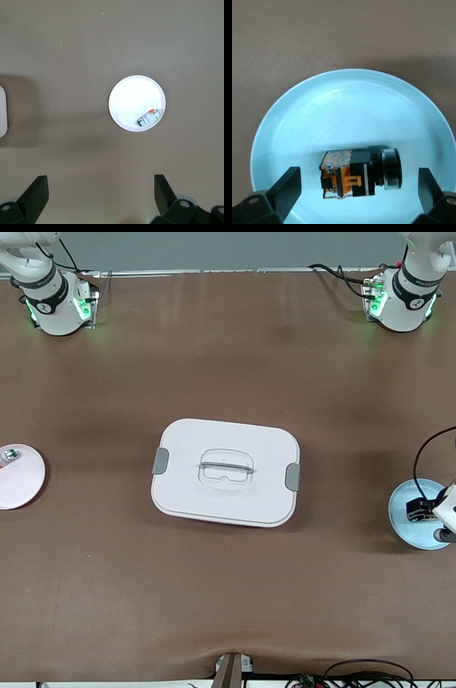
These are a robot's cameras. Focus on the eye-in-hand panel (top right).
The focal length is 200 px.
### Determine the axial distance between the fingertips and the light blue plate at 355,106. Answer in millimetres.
22

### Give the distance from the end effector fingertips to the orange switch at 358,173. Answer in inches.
0.4

